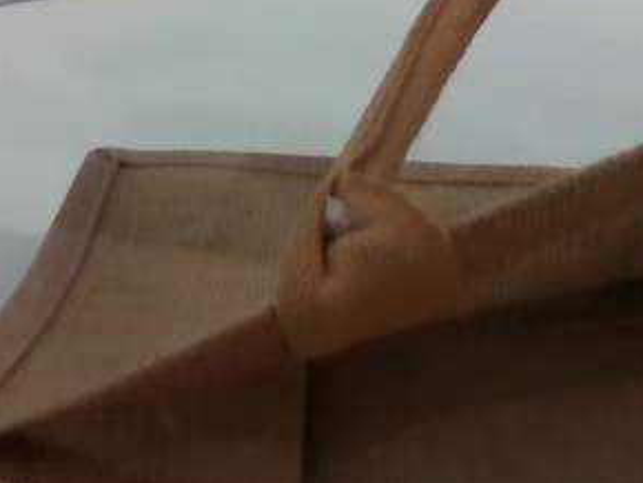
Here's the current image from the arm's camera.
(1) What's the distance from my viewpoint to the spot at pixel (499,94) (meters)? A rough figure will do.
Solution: Roughly 0.63 meters.
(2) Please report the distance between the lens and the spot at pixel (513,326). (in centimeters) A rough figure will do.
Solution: Roughly 44 centimeters.
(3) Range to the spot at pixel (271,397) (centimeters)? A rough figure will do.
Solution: Roughly 40 centimeters.
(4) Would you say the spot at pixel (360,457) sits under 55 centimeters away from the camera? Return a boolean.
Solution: True
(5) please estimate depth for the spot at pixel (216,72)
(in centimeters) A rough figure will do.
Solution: Roughly 68 centimeters.
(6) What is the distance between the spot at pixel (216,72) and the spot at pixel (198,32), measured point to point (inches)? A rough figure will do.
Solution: Roughly 3 inches.
